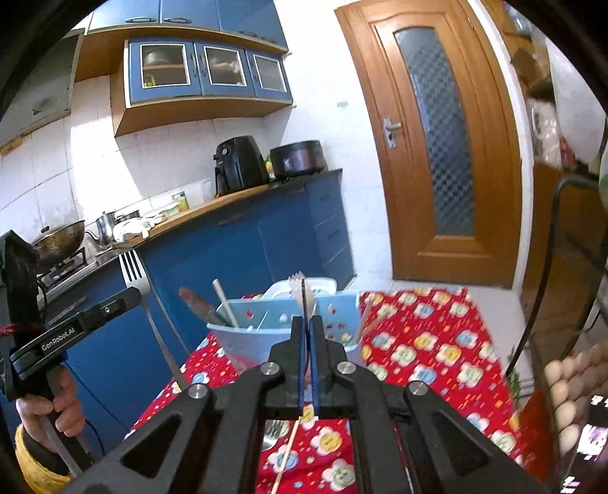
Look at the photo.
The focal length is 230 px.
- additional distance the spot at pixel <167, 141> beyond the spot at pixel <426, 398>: 92.0 cm
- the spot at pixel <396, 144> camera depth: 112.9 cm
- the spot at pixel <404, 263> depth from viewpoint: 145.0 cm
